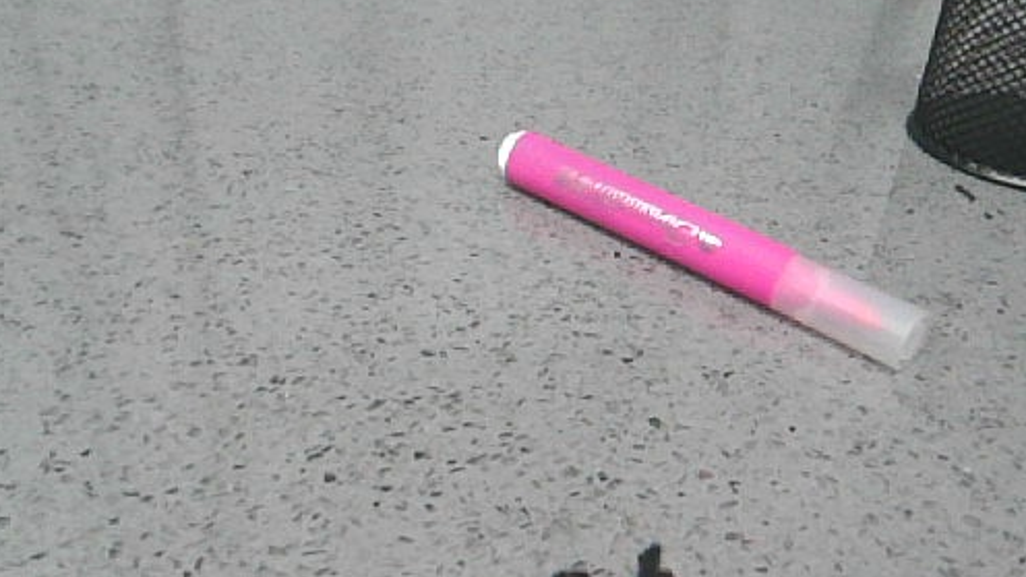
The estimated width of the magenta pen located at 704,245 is 16 millimetres.
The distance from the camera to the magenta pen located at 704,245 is 261 millimetres.
